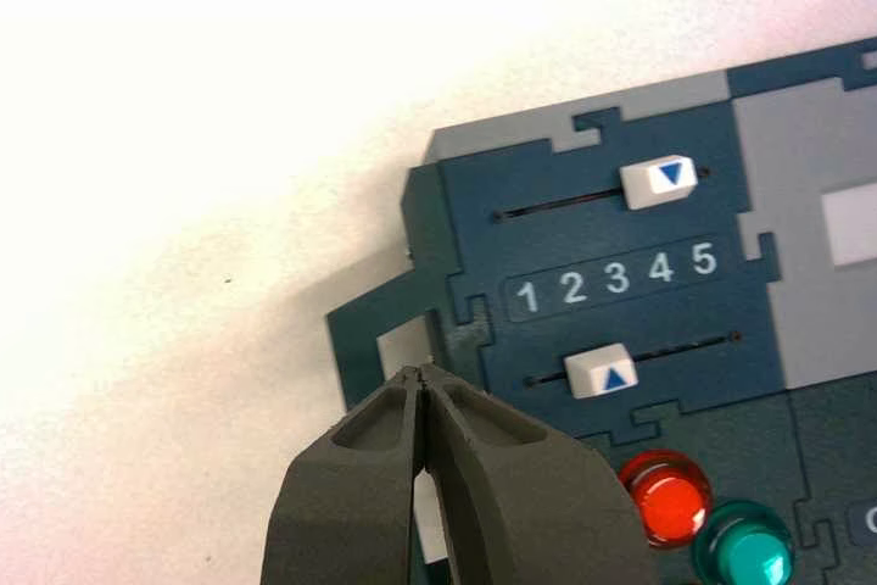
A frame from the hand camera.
Is the top switch less than 1.2 in in width? Answer yes or no.

Yes

Versus the top switch, is the white label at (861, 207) further right or further left in the image?

Right

